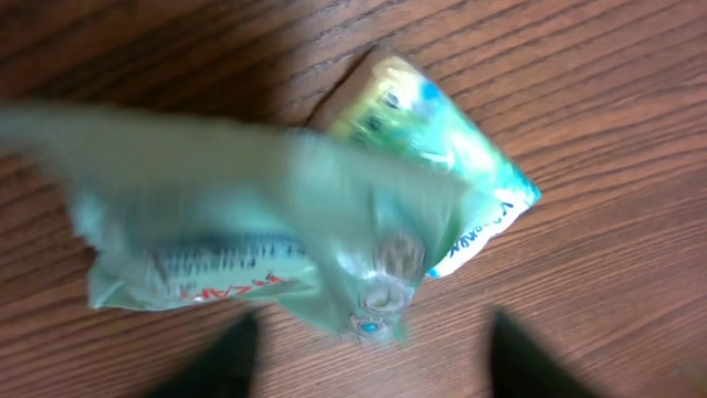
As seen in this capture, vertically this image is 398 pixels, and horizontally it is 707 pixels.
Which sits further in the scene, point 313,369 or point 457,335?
point 313,369

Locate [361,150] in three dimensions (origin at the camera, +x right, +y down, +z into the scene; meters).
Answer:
(0.002, -0.014, 0.104)

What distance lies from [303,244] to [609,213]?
6.72 inches

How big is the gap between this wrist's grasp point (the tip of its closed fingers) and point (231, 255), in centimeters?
3.9

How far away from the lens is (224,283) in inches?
4.15

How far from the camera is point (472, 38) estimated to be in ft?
0.415

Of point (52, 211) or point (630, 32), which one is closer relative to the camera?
point (52, 211)

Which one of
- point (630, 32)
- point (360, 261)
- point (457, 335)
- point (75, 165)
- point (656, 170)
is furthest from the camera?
point (656, 170)

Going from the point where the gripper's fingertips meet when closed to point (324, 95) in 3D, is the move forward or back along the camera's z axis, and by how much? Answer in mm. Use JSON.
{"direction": "forward", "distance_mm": 28}

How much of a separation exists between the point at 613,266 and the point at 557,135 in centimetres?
10.8

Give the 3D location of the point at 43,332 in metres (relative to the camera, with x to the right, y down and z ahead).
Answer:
(-0.123, 0.052, 0.140)

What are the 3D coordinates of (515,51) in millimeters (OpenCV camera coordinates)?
(60, -55, 133)

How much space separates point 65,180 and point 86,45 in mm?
44

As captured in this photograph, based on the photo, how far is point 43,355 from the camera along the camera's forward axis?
0.145m

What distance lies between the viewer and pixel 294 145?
0.343 feet

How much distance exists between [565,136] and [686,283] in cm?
17.3

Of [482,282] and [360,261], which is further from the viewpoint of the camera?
[482,282]

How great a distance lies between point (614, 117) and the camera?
15.8 centimetres

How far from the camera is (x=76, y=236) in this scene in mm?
126

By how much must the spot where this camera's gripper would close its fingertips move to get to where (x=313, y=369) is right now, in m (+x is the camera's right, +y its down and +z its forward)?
(-0.021, 0.055, 0.093)

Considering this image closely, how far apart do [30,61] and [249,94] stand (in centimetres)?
5.9

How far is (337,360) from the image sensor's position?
0.189 meters

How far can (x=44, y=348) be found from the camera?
14.4 cm

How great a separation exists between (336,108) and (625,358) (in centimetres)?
29.9

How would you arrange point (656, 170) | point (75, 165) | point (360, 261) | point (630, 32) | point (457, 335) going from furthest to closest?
1. point (656, 170)
2. point (630, 32)
3. point (75, 165)
4. point (360, 261)
5. point (457, 335)

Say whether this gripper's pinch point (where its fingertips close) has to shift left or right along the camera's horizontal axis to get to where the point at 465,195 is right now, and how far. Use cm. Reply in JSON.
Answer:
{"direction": "right", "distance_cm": 3.6}

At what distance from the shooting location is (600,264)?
20.5 cm
